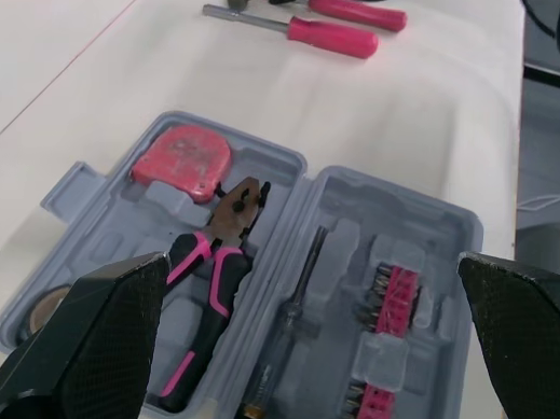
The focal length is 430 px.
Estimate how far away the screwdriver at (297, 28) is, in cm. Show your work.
Physical size ~ 17.5 cm
Edge pixels: (203, 7), (376, 47)
Size in pixels = sqrt((376 - 203)**2 + (47 - 7)**2) = 178 px
Depth = focal length * physical size / size in pixels = 430 * 17.5 / 178 = 42.3 cm
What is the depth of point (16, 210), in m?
0.279
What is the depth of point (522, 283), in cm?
7.9
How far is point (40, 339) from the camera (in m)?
0.062
